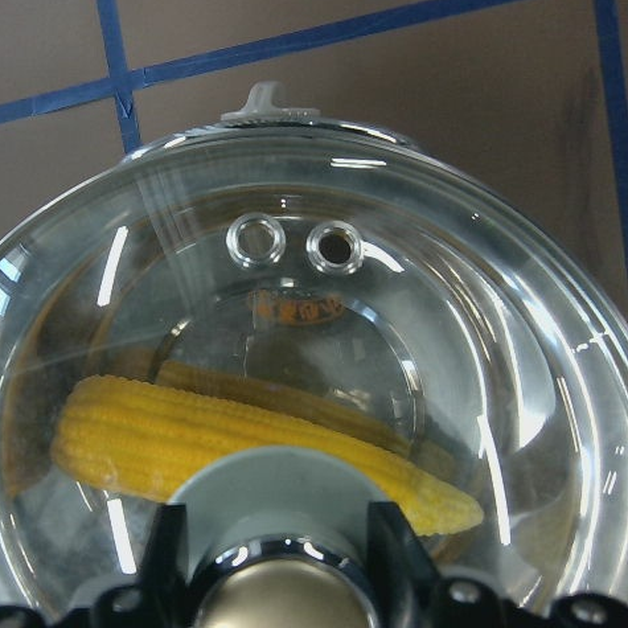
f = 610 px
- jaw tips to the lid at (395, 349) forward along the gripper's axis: 10.9 cm.
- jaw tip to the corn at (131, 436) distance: 10.2 cm.
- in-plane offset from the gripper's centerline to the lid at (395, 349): Right 6.0 cm, up 3.2 cm.
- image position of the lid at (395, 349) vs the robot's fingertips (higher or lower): Higher.
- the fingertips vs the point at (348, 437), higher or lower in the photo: Lower.
